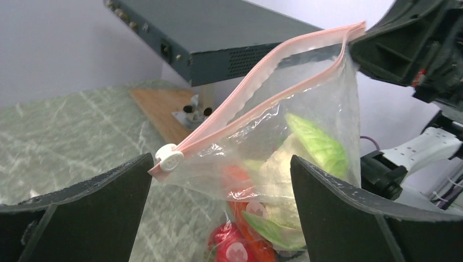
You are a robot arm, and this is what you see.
Operator: What is the remaining forward travel for the fingers to reach the pale pink zipper in cm? Roughly is fine.
Robot: 15cm
Operator: Where does the pale pink zipper sit laterally compared with the fingertips in cm? Roughly is fine.
Robot: 13cm right
